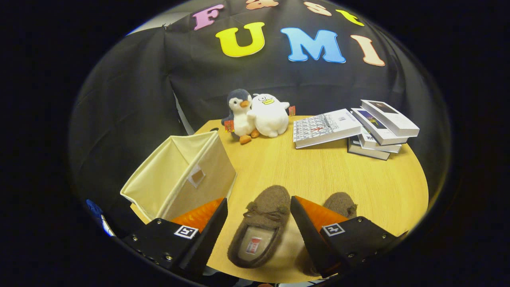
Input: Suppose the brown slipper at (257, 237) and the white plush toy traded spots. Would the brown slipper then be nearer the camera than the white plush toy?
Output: No
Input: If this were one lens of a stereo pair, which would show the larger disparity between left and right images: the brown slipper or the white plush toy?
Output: The brown slipper
